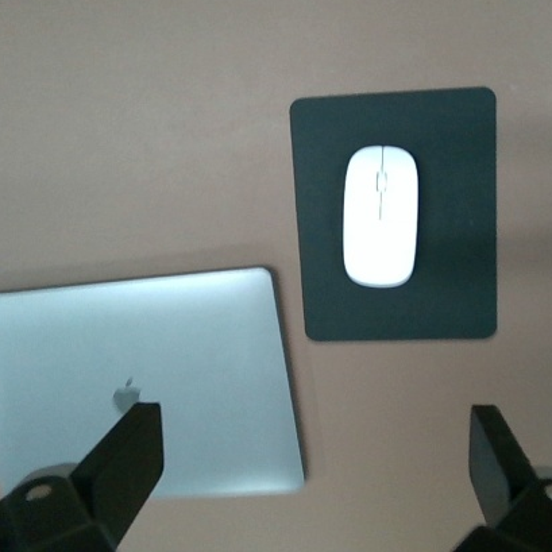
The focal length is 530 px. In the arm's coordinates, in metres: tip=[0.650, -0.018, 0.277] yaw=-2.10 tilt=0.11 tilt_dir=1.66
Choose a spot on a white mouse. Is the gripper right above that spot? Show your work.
White mouse: pixel (381, 184)
Going straight down, the gripper lands at: (363, 262)
Gap right in the image ≈ 0.014 m
Gap up in the image ≈ 0.063 m
Image right, in the arm's axes = (cos(yaw), sin(yaw)) = (cos(-2.10), sin(-2.10)) = (-0.505, -0.863)
Image up, in the arm's axes = (-sin(yaw), cos(yaw)) = (0.863, -0.505)
Move = gap right · image right + gap up · image up = 0.014 · (-0.505, -0.863) + 0.063 · (0.863, -0.505) = (0.047, -0.044) m
New position = tip + move = (0.650, -0.018) + (0.047, -0.044) = (0.697, -0.062) m
Distance to move = √(0.047² + (-0.044)²) = 0.064 m
Lined up (within 0.02 m)? 0.064 ≥ 0.02, so no
